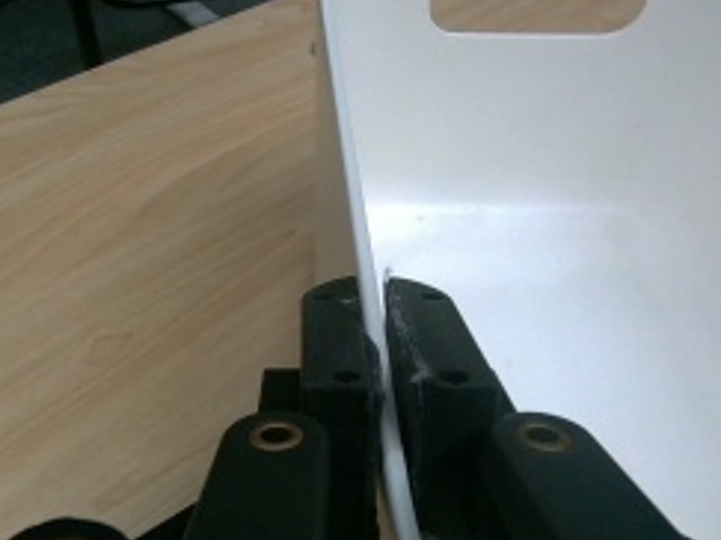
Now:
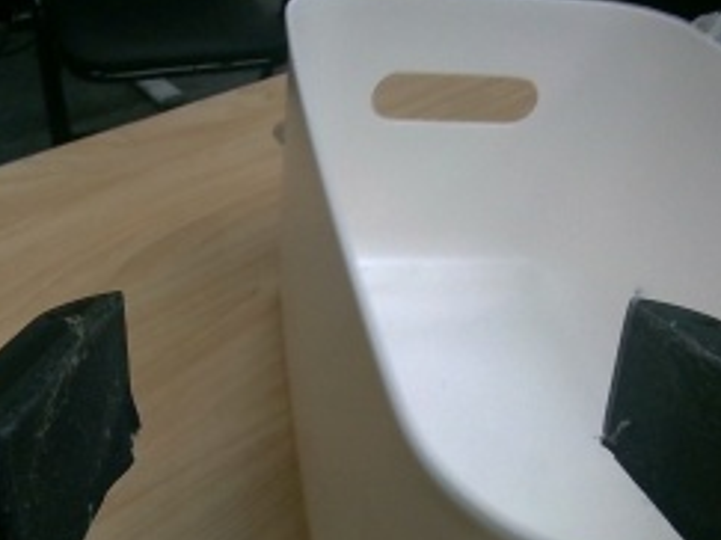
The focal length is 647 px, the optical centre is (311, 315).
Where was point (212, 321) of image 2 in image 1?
[242, 270]
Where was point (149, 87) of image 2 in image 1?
[184, 12]
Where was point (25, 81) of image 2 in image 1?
[60, 15]
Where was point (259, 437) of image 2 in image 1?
hidden
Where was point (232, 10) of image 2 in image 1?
out of view
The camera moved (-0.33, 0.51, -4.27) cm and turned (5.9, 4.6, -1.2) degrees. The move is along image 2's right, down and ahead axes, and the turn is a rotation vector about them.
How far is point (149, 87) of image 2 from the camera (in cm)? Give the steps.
In image 1: (184, 12)
Lens distortion: small
Without the rotation = (184, 12) rotated by (-5.9, -4.6, 1.2) degrees = (141, 82)
Disparity in x = 141 − 149 = -8 px, too small to triangulate
Estimated depth ≈ 168.3 cm
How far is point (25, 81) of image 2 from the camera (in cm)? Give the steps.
In image 1: (60, 15)
Lens distortion: small
Without the rotation = (60, 15) rotated by (-5.9, -4.6, 1.2) degrees = (16, 78)
Disparity in x = 16 − 25 = -9 px, too small to triangulate
Estimated depth ≈ 171.6 cm
